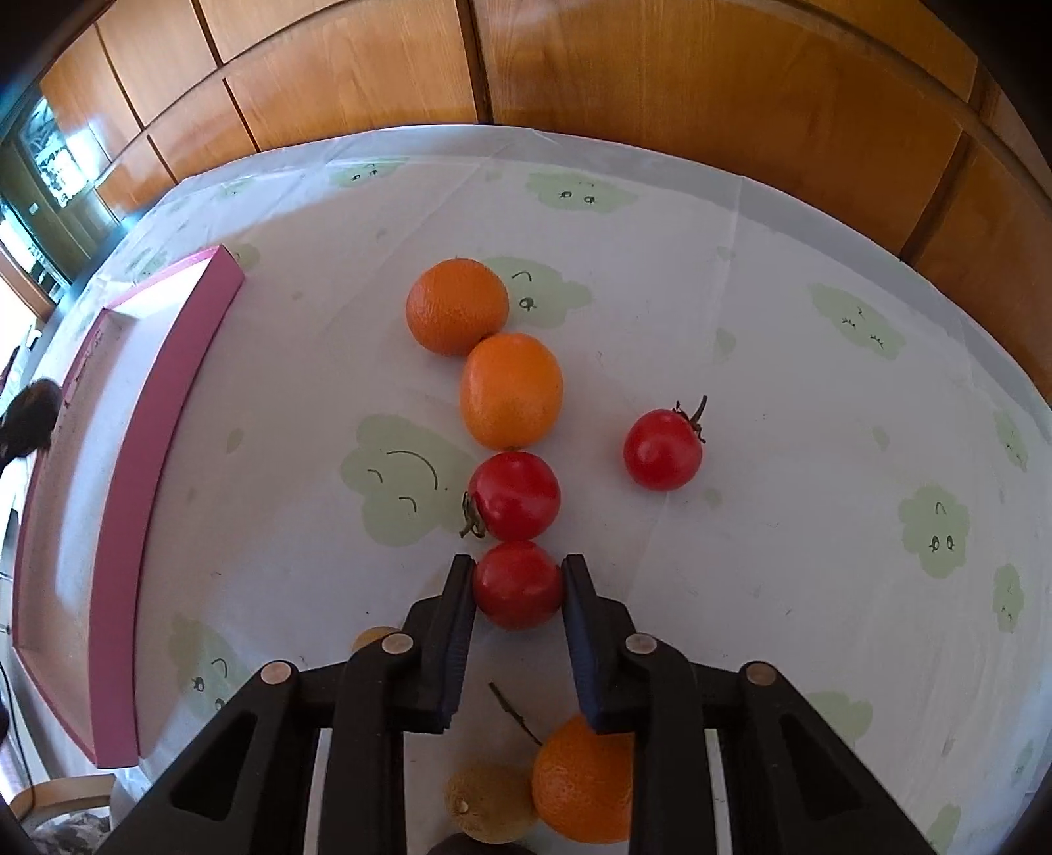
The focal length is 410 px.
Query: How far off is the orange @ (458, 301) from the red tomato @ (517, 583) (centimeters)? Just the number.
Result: 9.7
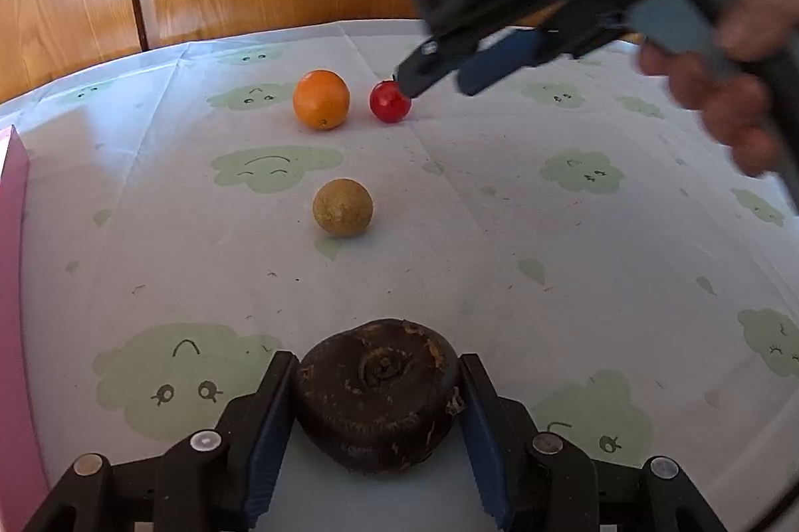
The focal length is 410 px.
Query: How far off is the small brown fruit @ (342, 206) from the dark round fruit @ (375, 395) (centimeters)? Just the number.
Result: 8.2
